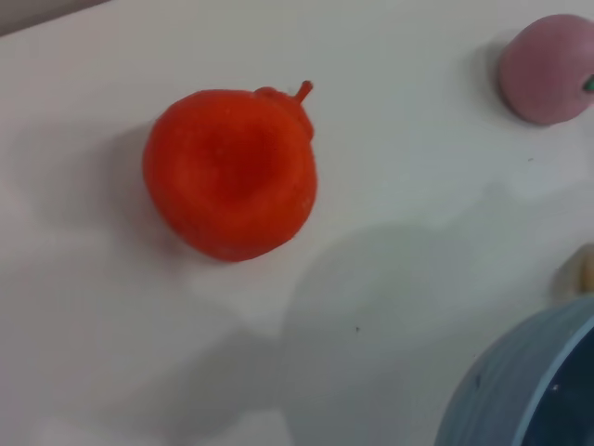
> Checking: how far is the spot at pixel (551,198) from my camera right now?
0.348 m
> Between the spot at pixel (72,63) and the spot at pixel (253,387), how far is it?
0.192 m
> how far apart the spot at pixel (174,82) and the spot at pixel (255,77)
0.046 m
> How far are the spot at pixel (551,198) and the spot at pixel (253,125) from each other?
0.201 m
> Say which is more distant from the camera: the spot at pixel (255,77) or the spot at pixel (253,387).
the spot at pixel (255,77)
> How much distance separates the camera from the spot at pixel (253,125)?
0.254 m
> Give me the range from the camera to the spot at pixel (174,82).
0.311 m
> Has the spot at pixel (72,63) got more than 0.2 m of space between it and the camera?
yep
